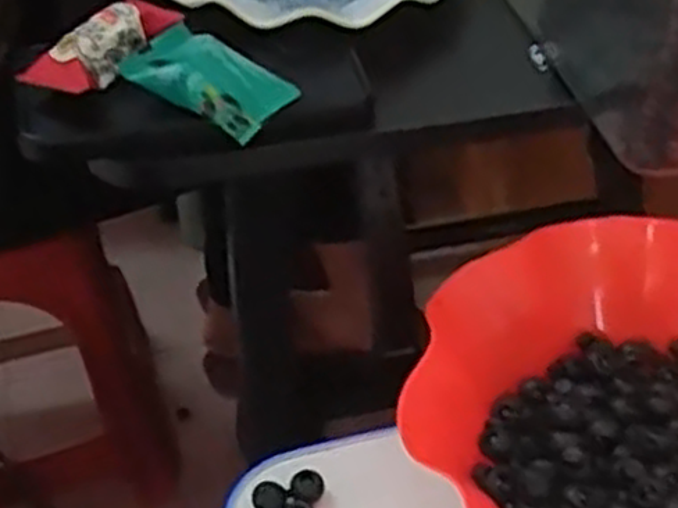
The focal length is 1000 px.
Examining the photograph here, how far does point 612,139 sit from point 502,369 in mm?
124

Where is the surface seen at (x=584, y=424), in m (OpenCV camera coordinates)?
(0.111, 0.077, 0.449)

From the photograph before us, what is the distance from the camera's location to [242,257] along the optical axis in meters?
1.22

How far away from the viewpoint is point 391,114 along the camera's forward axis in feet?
1.60

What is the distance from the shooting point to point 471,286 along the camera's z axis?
46.9 cm

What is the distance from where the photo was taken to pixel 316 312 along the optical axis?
1292mm

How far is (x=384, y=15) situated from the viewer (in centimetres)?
51.9

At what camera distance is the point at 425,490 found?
0.45 m

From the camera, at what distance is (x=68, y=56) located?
0.47m

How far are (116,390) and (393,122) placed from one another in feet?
2.33

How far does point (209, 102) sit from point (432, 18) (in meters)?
0.14

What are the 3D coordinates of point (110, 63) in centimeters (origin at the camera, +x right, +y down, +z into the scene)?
(-10.6, -8.8, 47.9)

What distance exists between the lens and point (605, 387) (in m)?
0.48

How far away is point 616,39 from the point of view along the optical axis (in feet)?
1.72

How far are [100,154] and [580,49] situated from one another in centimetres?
25.0

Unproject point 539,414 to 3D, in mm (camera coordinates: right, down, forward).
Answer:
(93, 75, 459)
